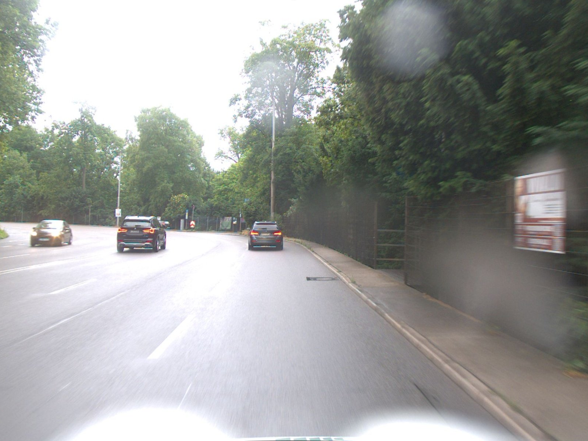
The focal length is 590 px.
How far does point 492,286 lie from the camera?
332 inches

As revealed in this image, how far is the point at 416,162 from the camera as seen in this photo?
11997 millimetres

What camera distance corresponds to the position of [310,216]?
41042 mm

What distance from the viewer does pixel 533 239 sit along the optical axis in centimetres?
816

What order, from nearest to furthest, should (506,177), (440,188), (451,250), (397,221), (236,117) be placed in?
(506,177)
(440,188)
(451,250)
(397,221)
(236,117)

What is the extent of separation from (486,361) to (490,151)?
187 inches

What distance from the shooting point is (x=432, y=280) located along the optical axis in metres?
11.3

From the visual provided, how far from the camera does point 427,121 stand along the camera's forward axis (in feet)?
29.9

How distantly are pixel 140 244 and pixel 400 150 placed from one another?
18.6 m

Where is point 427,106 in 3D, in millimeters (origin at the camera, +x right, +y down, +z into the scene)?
(2121, -1723, 9387)

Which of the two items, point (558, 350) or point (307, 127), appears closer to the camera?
point (558, 350)

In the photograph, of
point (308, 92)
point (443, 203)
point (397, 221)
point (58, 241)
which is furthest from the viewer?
point (308, 92)

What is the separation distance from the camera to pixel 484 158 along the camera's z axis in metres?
9.98

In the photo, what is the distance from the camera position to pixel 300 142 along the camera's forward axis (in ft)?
177

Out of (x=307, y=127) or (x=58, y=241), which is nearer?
(x=58, y=241)

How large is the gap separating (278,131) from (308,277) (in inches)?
1632

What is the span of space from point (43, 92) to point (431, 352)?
5281 centimetres

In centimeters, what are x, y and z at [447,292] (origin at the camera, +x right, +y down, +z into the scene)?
(264, 118, 1021)

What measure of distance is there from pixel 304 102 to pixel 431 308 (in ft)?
149

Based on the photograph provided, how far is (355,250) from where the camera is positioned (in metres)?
21.7

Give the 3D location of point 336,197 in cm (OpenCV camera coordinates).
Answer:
(231, -118, 3249)

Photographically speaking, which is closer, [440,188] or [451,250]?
[440,188]

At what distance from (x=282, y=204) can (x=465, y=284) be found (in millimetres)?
44631
